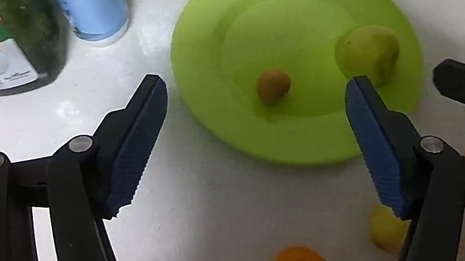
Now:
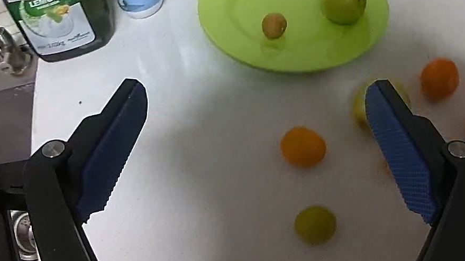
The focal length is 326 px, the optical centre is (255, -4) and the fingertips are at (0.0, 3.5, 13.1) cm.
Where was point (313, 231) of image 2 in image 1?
out of view
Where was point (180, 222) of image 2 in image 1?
out of view
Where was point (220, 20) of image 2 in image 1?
[203, 60]
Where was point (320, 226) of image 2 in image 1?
out of view
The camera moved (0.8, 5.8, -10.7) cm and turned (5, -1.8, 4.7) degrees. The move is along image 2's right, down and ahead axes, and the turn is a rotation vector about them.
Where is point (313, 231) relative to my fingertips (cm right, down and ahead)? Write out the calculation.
Same point in image 1: out of view, so can't triangulate
Depth by eye ≈ 17.6 cm
Right of the camera ≈ 3.9 cm
Down from the camera ≈ 15.9 cm
Offset = (right, down, depth) - fingertips = (3.9, 15.9, 17.6) - (0.0, 3.5, 13.1) = (3.9, 12.4, 4.5) cm
If I closed now, would that point be between the fingertips? no
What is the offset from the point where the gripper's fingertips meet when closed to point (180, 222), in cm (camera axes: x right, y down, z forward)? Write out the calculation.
Same point in image 1: out of view, so can't triangulate
Depth by eye ≈ 20.1 cm
Right of the camera ≈ -5.8 cm
Down from the camera ≈ 17.4 cm
Offset = (right, down, depth) - fingertips = (-5.8, 17.4, 20.1) - (0.0, 3.5, 13.1) = (-5.8, 13.9, 7.0) cm
If I closed now, would that point be between the fingertips? no
